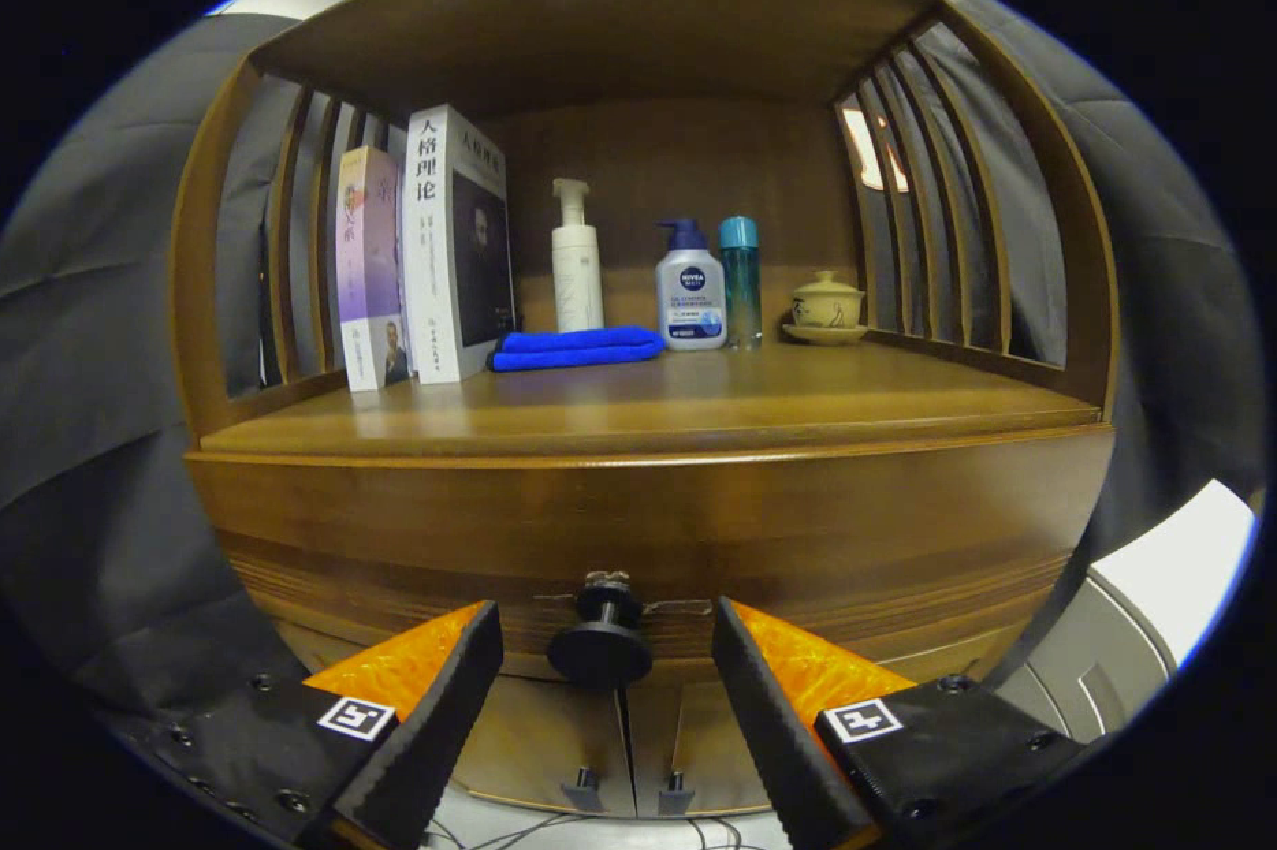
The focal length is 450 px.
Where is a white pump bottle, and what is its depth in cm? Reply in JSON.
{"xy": [576, 258], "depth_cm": 37.4}
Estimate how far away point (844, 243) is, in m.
0.436
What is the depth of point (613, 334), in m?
0.348
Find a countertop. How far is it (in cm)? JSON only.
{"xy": [689, 407], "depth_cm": 19.4}
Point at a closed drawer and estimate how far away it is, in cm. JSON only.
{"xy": [827, 545], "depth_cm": 16.0}
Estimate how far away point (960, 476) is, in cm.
14.7
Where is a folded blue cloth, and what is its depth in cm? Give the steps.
Location: (576, 347)
Opposite edges: (494, 354), (663, 342)
Span in the image = √((663 − 494)² + (354 − 342)²) = 169 px
True span ≈ 13.4 cm
Depth = focal length × true span / span in the image = 450 × 13.4 / 169 = 35.7 cm
